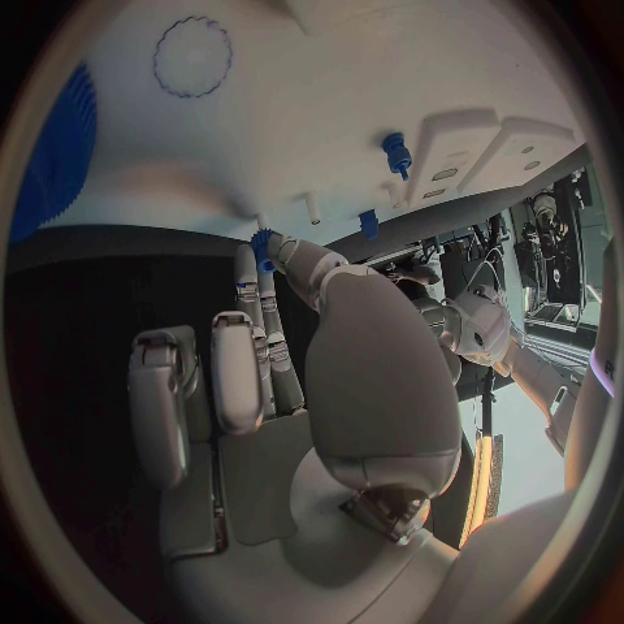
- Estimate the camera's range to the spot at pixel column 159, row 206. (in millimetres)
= 72
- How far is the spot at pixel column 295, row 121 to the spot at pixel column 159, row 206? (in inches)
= 3
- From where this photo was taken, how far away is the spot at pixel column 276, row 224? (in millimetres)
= 158
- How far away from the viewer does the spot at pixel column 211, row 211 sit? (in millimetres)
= 102
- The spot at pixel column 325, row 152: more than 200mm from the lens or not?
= No.
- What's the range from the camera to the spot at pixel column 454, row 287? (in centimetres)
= 106
